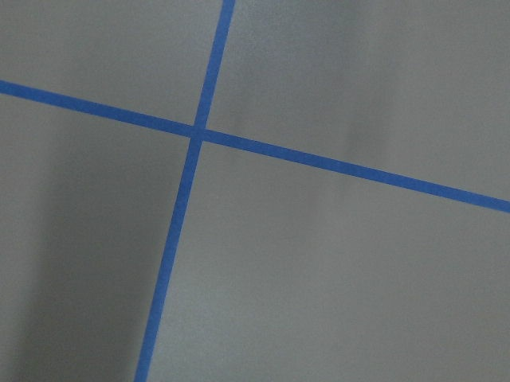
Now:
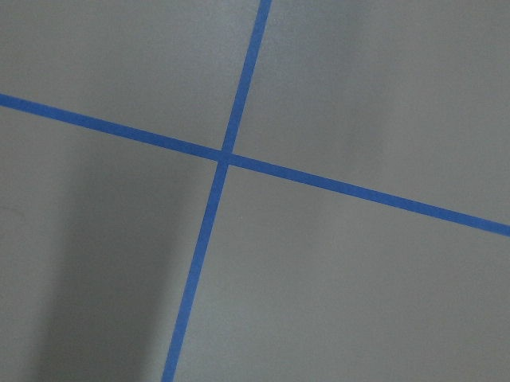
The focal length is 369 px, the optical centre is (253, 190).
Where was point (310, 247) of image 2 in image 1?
[291, 227]
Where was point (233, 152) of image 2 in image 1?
[207, 127]
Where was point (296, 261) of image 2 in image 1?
[277, 242]
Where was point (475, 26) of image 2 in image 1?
out of view
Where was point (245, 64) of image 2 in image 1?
[218, 32]
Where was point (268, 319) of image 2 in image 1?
[248, 304]
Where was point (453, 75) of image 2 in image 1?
[442, 40]
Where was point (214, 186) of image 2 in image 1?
[187, 164]
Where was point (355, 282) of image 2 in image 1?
[340, 263]
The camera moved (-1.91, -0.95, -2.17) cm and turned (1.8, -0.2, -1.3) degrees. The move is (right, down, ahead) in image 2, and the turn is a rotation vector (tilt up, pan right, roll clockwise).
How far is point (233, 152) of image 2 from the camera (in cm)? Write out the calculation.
In image 1: (207, 127)
Lens distortion: small
Corrected for the turn = (207, 127) rotated by (-1.8, 0.2, 1.3) degrees = (210, 138)
Shift in x = 210 - 233 = -23 px
Pixels from centre = 210 - 253 = -43 px
Depth = (focal length * move right - pixels from centre * move ahead) / shift = (369 * (-1.91) - (-43) * (-2.17)) / (-23) = (-704.79 - 93.31) / (-23) = -798.1 / (-23) = 34.7 cm
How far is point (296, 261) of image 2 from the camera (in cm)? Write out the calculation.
In image 1: (277, 242)
Lens distortion: small
Corrected for the turn = (277, 242) rotated by (-1.8, 0.2, 1.3) degrees = (277, 254)
Shift in x = 277 - 296 = -19 px
Pixels from centre = 277 - 253 = 24 px
Depth = (focal length * move right - pixels from centre * move ahead) / shift = (369 * (-1.91) - 24 * (-2.17)) / (-19) = (-704.79 - (-52.08)) / (-19) = -652.71 / (-19) = 34.4 cm
